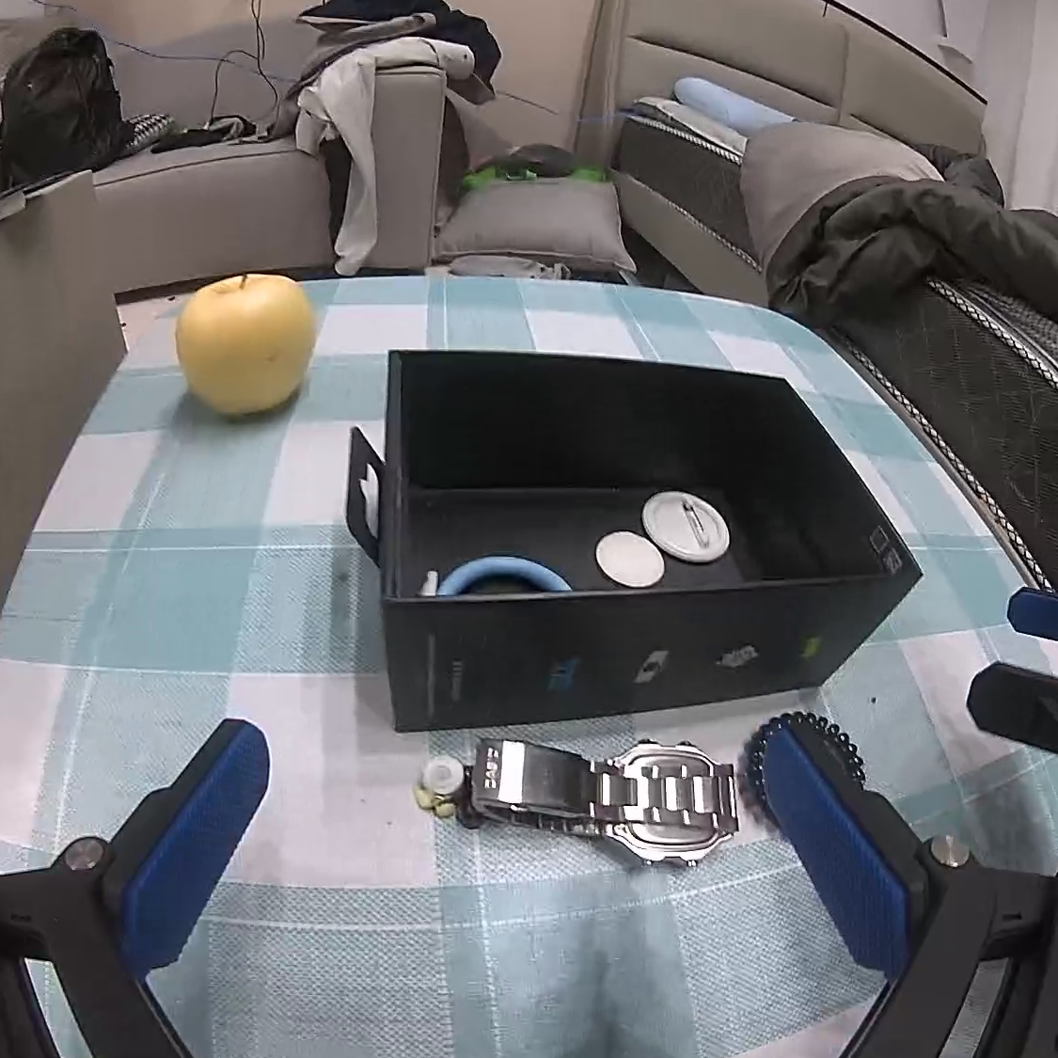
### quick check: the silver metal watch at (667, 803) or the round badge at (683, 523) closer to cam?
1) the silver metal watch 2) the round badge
1)

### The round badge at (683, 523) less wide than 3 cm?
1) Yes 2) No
2)

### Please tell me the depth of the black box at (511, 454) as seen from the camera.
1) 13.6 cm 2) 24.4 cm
2)

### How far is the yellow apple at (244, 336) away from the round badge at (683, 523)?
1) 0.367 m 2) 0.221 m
2)

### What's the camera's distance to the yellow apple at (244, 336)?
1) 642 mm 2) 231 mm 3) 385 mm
2)

